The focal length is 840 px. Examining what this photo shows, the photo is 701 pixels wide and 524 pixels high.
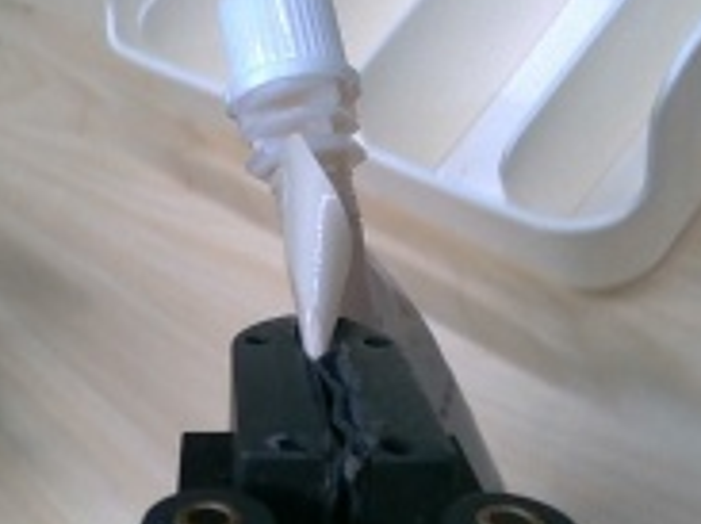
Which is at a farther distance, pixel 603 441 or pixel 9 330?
pixel 9 330

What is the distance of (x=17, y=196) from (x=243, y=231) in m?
0.130

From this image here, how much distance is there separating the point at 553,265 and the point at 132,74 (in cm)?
23.2

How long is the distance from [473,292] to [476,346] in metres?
0.019

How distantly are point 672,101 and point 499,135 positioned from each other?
113mm

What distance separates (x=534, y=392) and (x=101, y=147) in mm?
224

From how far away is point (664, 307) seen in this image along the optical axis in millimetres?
254

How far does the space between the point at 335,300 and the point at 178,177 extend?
0.839 ft

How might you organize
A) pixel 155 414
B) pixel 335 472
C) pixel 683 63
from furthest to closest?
pixel 155 414
pixel 683 63
pixel 335 472

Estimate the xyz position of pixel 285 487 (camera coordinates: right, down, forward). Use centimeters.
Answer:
(-0.6, 2.1, 7.6)

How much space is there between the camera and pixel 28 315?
337 millimetres

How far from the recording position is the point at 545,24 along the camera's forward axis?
0.313 meters

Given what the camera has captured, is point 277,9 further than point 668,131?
No

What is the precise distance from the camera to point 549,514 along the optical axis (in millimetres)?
73

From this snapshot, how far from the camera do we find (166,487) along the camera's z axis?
0.901ft

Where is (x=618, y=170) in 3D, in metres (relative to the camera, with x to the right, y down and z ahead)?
(0.082, -0.028, 0.277)

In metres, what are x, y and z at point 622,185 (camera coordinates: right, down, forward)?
(0.082, -0.023, 0.273)

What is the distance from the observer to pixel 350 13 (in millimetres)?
308

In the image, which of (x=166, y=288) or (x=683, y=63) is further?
(x=166, y=288)

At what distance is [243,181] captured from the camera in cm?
33.2

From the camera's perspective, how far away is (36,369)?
321 millimetres

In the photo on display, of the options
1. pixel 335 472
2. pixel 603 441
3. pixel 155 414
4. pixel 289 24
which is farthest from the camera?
pixel 155 414

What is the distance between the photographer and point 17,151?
0.393 meters
